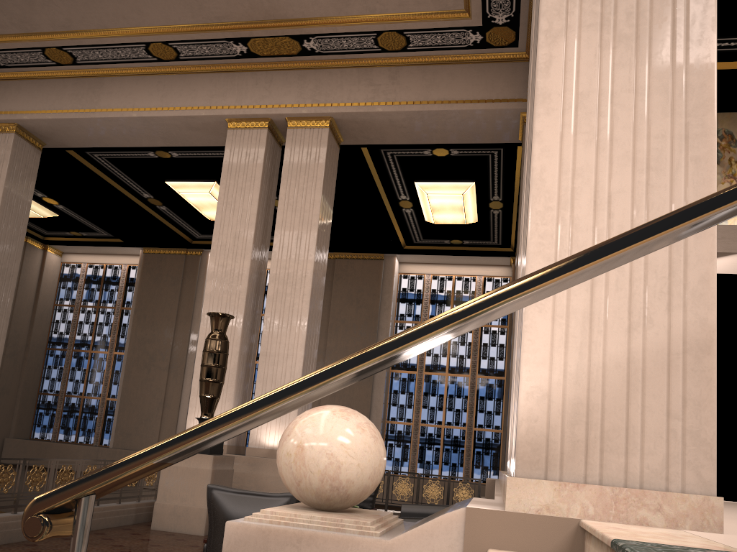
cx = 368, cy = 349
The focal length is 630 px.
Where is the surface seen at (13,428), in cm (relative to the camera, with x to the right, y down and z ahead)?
(-997, 225, 1779)

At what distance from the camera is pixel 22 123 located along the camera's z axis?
11221 mm

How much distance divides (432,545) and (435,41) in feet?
28.8

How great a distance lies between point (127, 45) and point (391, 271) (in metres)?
8.31

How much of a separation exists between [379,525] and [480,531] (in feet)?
1.53

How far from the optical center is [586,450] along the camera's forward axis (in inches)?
92.8

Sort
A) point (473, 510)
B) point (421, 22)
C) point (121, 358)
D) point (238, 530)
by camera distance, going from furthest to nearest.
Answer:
point (121, 358) → point (421, 22) → point (238, 530) → point (473, 510)

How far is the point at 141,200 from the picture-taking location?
14842 mm

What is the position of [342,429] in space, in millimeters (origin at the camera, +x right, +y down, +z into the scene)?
(-114, 350, 2741)

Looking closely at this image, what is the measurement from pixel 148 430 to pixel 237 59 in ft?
34.0

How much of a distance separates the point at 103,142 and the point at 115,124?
89cm

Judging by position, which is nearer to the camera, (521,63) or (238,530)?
(238,530)

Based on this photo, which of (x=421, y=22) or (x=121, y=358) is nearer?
(x=421, y=22)

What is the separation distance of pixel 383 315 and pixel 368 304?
19.6 inches

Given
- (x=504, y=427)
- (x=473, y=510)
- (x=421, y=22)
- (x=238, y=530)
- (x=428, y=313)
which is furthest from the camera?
(x=428, y=313)

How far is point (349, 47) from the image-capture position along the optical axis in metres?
9.69

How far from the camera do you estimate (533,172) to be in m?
2.59

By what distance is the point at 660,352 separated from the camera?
2364mm

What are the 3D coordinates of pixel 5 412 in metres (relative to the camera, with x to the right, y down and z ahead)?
(-10.06, 1.76, 17.57)

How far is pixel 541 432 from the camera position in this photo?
239 cm

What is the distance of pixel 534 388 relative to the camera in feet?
7.97

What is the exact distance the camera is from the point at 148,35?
9.85 metres
